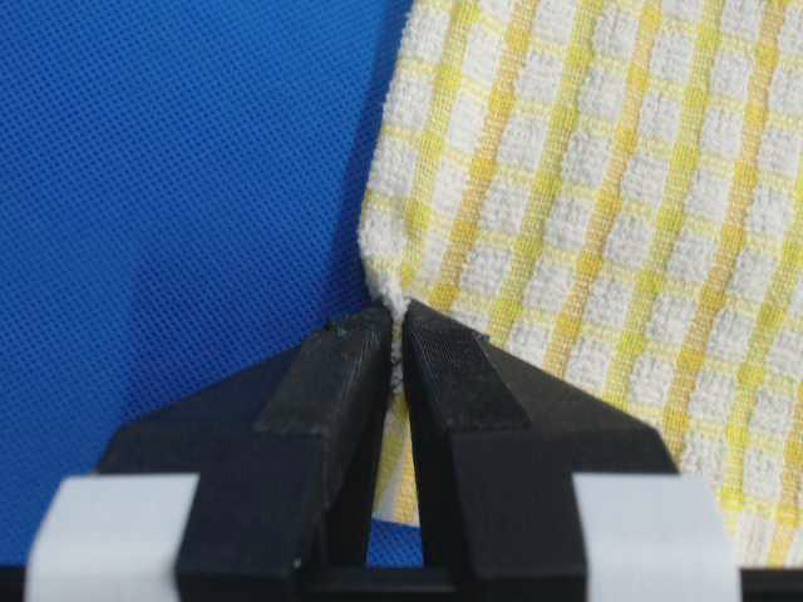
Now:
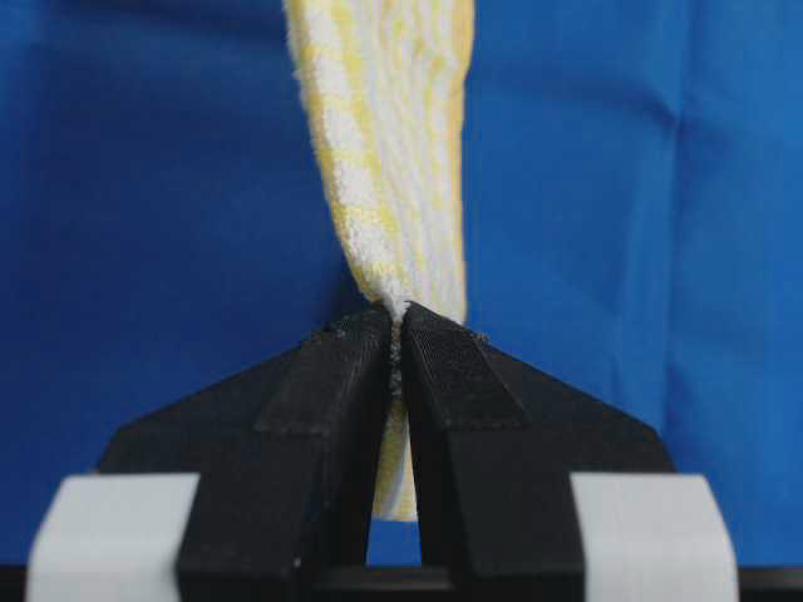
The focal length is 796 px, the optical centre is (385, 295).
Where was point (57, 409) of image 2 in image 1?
out of view
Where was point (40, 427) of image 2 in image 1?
out of view
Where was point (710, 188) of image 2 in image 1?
out of view
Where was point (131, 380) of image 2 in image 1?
[56, 273]
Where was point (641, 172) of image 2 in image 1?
out of view
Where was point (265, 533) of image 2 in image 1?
on the gripper
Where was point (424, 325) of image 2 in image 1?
on the gripper
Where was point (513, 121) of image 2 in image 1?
out of view
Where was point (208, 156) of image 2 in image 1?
out of view
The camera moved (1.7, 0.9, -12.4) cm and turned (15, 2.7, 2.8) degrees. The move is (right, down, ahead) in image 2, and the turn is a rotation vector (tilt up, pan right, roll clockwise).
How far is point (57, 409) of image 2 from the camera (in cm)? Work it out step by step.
Same point in image 1: out of view, so can't triangulate
Depth by eye ≈ 26.5 cm
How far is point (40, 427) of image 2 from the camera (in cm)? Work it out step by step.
Same point in image 1: out of view, so can't triangulate
Depth by eye ≈ 26.3 cm
